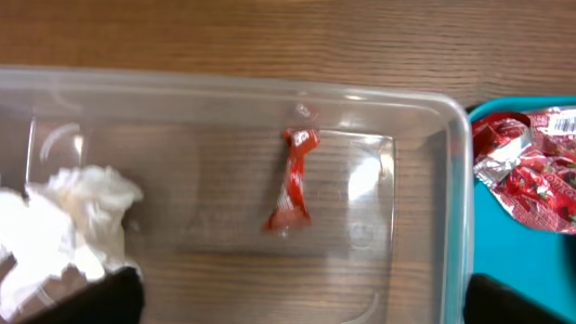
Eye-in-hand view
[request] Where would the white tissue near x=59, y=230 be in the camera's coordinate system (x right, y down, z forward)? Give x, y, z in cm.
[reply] -15.6, 4.4, 22.3
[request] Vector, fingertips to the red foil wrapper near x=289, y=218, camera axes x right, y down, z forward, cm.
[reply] -1.0, 1.1, 18.1
